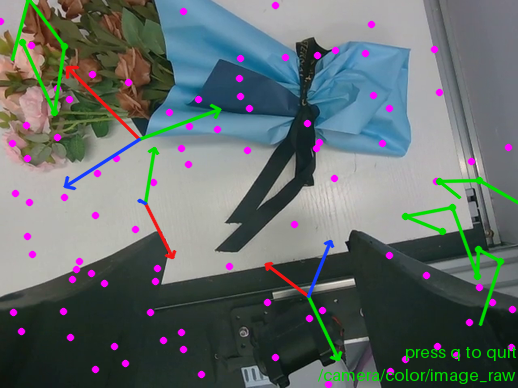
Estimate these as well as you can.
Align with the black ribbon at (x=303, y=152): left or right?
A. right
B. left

A

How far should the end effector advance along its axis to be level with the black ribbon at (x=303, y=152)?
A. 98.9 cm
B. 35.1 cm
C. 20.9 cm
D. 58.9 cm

C

